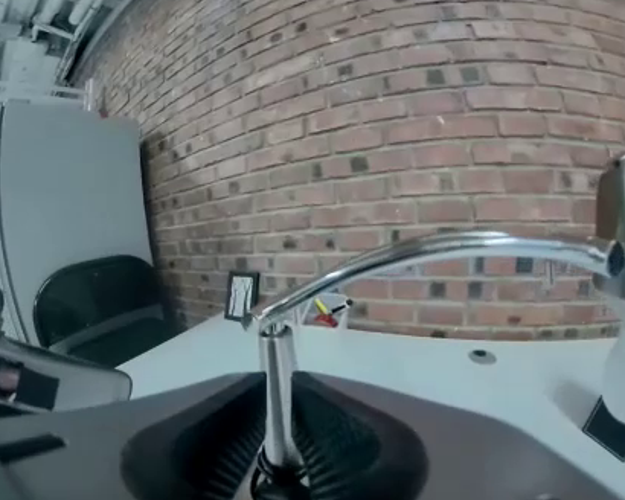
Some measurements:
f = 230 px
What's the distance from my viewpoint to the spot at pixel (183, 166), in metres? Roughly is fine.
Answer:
About 0.71 m from the camera.
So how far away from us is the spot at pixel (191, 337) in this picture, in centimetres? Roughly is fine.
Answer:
The depth is 54 cm.
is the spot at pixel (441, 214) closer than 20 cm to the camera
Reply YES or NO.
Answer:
NO
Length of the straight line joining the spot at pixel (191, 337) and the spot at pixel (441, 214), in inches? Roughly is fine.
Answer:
Around 27 in, point to point.
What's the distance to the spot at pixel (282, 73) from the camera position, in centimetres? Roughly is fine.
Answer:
Roughly 54 cm from the viewpoint.
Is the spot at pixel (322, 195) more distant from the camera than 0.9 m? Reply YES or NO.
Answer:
NO
